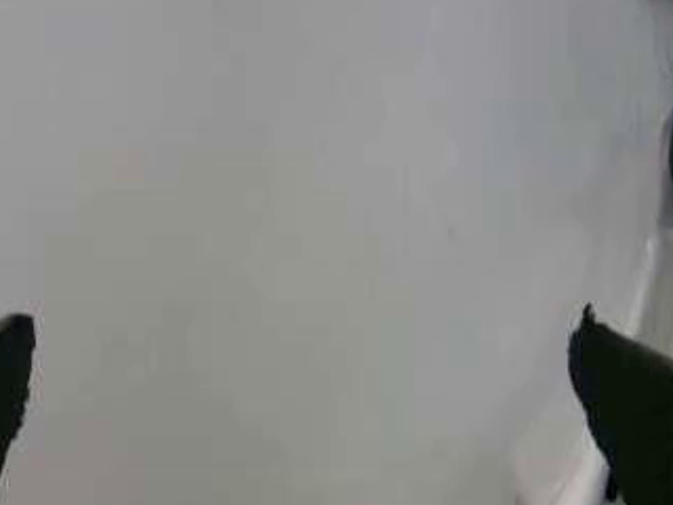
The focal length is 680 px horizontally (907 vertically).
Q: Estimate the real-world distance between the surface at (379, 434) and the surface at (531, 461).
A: 3.6 in
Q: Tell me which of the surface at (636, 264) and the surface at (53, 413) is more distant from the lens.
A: the surface at (636, 264)
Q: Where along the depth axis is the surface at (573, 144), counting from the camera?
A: 18.3 in
